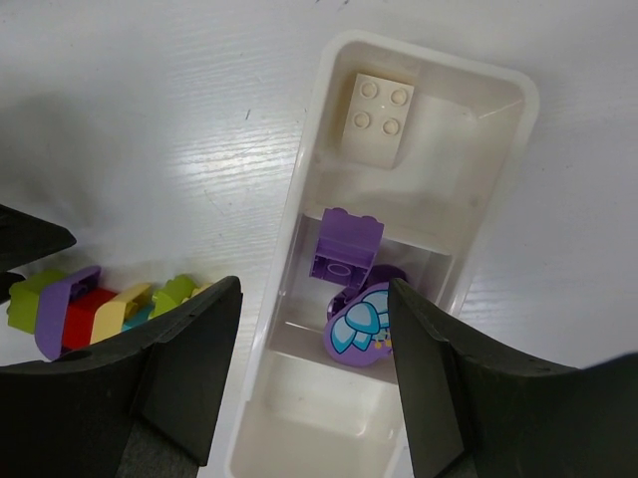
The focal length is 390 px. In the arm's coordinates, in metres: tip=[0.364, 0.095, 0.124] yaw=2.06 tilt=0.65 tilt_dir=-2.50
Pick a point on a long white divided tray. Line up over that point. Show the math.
Long white divided tray: at (317, 417)
Going straight down, the gripper lands at: (329, 249)
Gap right in the picture ≈ -0.015 m
Gap up in the picture ≈ -0.147 m
Picture right, in the arm's axes = (cos(yaw), sin(yaw)) = (cos(2.06), sin(2.06)) = (-0.470, 0.883)
Picture up, in the arm's axes = (-sin(yaw), cos(yaw)) = (-0.883, -0.470)
Move = gap right × picture right + gap up × picture up = -0.015 × (-0.470, 0.883) + (-0.147) × (-0.883, -0.470) = (0.137, 0.056) m
Target = tip + move = (0.364, 0.095) + (0.137, 0.056) = (0.501, 0.151) m
Length of the move = √(0.137² + 0.056²) = 0.148 m
Lined up before moving (within 0.02 m)? 0.148 ≥ 0.02, so no
